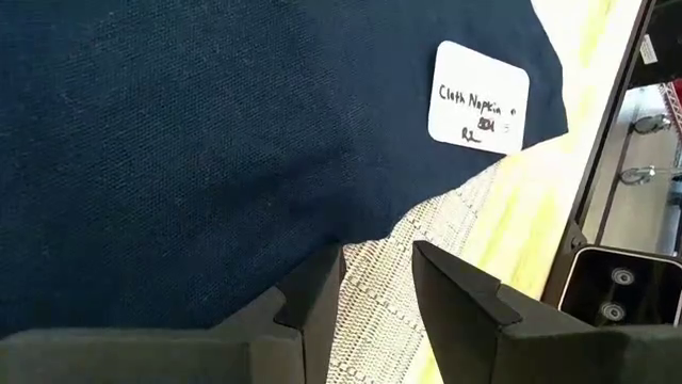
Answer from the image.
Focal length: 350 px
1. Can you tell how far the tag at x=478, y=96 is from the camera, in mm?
140 mm
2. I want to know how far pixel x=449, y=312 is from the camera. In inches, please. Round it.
3 in
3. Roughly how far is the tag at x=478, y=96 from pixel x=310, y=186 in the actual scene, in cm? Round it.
8 cm
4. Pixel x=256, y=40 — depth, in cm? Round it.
9 cm
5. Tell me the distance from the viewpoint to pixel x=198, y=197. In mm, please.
84 mm
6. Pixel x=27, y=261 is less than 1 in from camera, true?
nope
